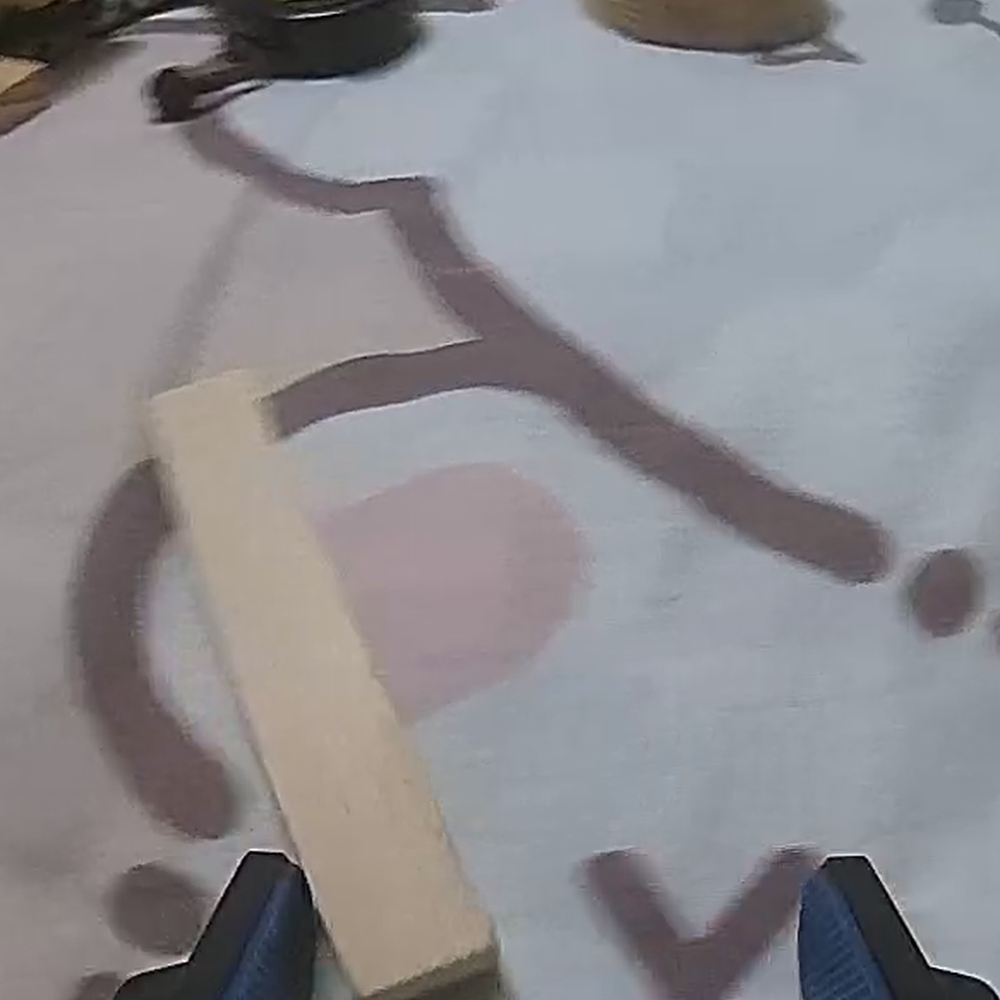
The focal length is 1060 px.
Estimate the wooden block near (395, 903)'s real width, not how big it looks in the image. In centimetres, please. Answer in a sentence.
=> It's about 1.8 cm across.
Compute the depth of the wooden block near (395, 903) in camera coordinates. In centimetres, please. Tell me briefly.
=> Looks like 11.9 cm.
